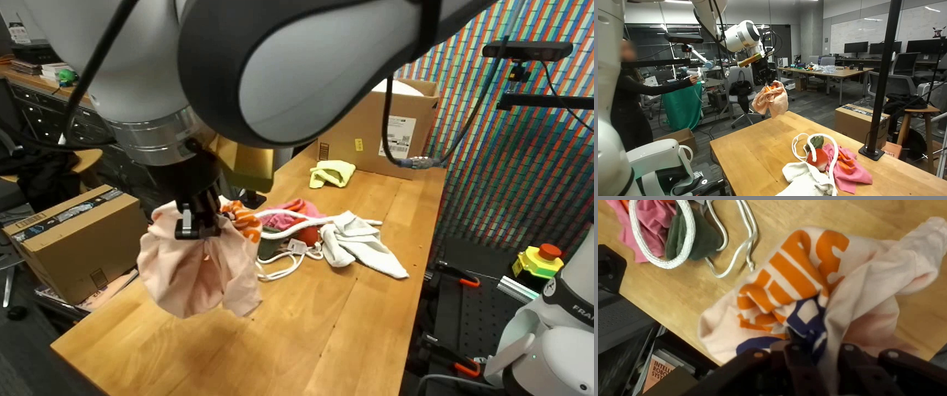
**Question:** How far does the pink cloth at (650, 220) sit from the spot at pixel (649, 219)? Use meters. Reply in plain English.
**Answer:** Estimated: 0.005m.

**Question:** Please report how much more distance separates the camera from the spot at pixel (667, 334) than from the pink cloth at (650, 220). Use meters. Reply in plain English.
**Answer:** Something like 0.666m.

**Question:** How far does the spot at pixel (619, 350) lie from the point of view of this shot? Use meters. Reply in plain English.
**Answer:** I'd estimate 1.295m.

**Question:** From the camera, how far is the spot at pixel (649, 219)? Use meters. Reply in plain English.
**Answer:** It's about 0.429m away.

